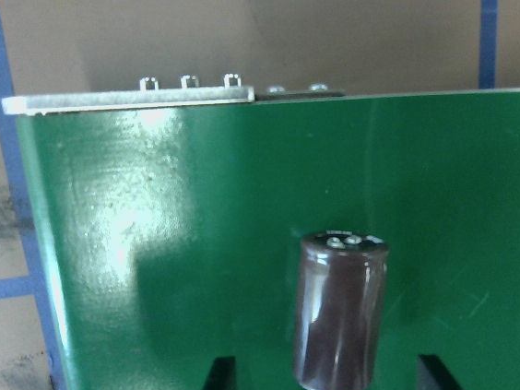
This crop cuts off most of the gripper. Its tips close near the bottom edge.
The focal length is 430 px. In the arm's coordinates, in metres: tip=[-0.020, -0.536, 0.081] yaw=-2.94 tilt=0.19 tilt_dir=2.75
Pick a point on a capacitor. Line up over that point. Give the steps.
Capacitor: pixel (342, 269)
Where the gripper would land: (324, 375)
Error right in the image: about 0.002 m
Error up in the image: about 0.049 m
Image right, in the arm's axes = (cos(yaw), sin(yaw)) = (cos(-2.94), sin(-2.94)) = (-0.980, -0.200)
Image up, in the arm's axes = (-sin(yaw), cos(yaw)) = (0.200, -0.980)
Move = error right * image right + error up * image up = 0.002 * (-0.980, -0.200) + 0.049 * (0.200, -0.980) = (0.008, -0.048) m
Goal = tip + move = (-0.020, -0.536) + (0.008, -0.048) = (-0.012, -0.584) m
Length of the move = sqrt(0.008^2 + (-0.048)^2) = 0.049 m
Lined up before the move (within 0.02 m)? 0.049 >= 0.02, so no
